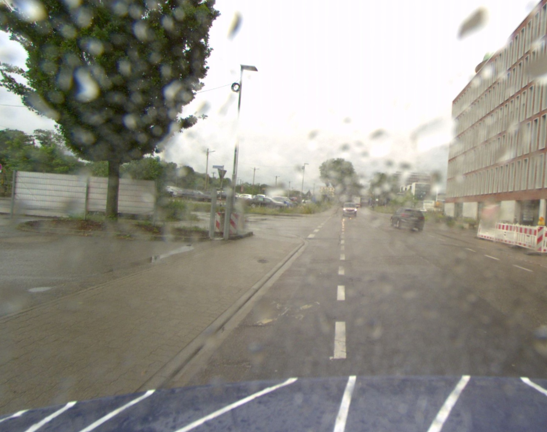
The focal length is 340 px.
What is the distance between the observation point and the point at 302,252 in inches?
452

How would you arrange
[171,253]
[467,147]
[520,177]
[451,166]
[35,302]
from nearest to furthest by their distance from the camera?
[35,302] → [171,253] → [520,177] → [467,147] → [451,166]

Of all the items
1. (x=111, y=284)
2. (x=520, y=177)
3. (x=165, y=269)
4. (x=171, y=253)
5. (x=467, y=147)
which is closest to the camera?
(x=111, y=284)

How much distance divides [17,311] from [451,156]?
5920 centimetres

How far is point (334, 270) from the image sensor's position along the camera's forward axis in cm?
827

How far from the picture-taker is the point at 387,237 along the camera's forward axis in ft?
47.9

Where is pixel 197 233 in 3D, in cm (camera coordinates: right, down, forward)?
(-253, 62, 1335)

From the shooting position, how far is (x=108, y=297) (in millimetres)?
5624

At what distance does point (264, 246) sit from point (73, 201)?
712cm

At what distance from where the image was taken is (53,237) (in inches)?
449

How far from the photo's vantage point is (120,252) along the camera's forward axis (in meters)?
9.42

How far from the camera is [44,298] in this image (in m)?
5.58

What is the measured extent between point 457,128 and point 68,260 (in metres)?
55.7

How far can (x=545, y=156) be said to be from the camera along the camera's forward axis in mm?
23216

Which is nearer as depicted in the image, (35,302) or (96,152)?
(35,302)

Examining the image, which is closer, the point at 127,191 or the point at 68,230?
the point at 68,230

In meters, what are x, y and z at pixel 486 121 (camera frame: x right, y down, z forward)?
(26.73, -11.89, 37.00)

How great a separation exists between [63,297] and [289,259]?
562 centimetres

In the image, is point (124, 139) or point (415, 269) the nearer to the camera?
point (415, 269)

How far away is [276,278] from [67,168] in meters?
34.9

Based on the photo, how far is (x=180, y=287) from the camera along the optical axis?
634 centimetres

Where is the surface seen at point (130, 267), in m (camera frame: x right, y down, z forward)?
(-2.70, 1.02, 7.69)

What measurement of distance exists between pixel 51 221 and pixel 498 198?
37.2 metres
